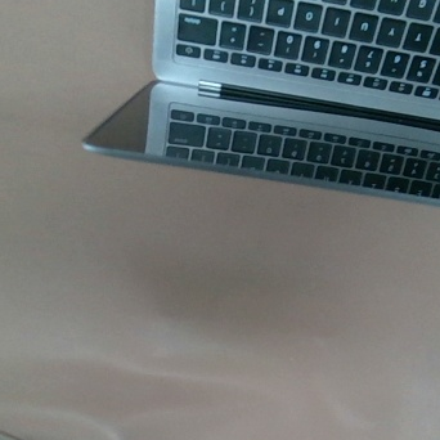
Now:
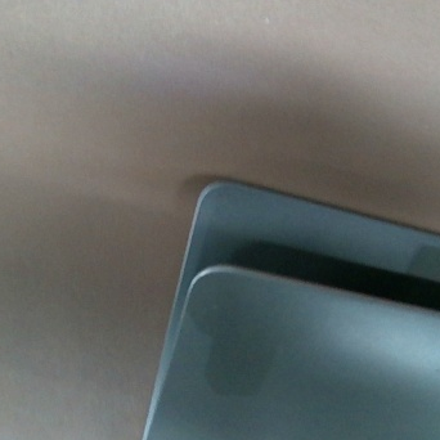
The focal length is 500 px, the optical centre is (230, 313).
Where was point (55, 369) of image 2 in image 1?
out of view
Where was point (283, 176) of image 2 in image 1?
out of view
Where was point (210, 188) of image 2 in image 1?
out of view
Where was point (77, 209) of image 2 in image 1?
out of view
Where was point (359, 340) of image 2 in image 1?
out of view
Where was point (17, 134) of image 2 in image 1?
out of view
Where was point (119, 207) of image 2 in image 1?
out of view
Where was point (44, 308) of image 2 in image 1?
out of view
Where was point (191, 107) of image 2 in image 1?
out of view
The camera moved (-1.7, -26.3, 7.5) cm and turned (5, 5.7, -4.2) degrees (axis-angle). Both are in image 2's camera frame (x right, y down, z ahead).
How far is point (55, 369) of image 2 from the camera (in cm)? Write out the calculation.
Match in image 1: out of view, so can't triangulate
Depth by eye ≈ 21.9 cm
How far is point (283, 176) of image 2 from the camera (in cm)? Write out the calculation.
Match in image 1: out of view, so can't triangulate
Depth by eye ≈ 17.7 cm
